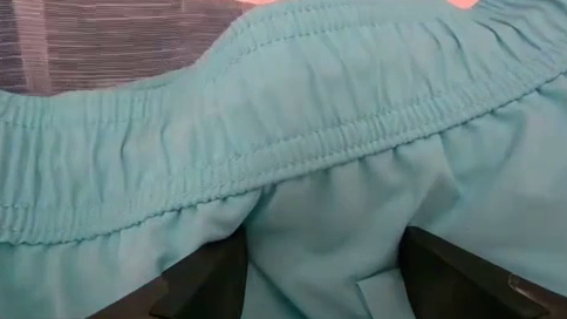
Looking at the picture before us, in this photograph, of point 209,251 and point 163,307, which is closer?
point 163,307

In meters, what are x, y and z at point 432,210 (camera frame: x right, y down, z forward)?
(0.043, 0.015, 0.108)

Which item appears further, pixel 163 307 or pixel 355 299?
pixel 355 299

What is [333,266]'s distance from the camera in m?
0.104

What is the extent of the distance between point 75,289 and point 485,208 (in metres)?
0.120

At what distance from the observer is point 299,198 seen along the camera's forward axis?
10.1 cm

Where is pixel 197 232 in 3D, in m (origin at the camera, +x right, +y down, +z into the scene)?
(-0.022, 0.019, 0.097)

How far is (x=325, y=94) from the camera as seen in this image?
10.5cm

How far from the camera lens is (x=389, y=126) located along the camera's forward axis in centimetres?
10.6

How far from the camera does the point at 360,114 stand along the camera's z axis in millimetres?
106

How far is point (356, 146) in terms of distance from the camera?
0.103 m

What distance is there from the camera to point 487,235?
108 millimetres

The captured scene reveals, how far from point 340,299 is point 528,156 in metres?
0.070

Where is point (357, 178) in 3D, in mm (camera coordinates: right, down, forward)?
(20, 5, 103)

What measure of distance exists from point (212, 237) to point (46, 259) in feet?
0.176

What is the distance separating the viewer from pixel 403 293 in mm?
103

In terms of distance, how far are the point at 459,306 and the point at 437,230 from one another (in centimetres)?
3.7

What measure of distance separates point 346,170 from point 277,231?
0.025 metres

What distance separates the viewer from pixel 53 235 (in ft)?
0.365

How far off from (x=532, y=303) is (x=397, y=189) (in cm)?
4.7

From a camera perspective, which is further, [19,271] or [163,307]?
[19,271]
